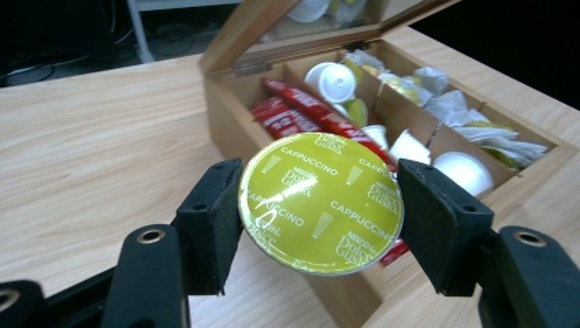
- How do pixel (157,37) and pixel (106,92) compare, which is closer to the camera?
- Pixel (106,92).
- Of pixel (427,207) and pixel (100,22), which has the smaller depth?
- Pixel (427,207).
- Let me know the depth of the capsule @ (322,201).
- Approximately 8.4 centimetres.
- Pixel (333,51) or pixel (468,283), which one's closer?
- Pixel (468,283).
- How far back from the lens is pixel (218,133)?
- Approximately 28.8 centimetres.
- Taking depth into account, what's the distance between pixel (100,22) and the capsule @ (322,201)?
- Approximately 161.4 centimetres.
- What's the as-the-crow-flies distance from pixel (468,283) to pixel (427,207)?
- Approximately 1.9 centimetres.
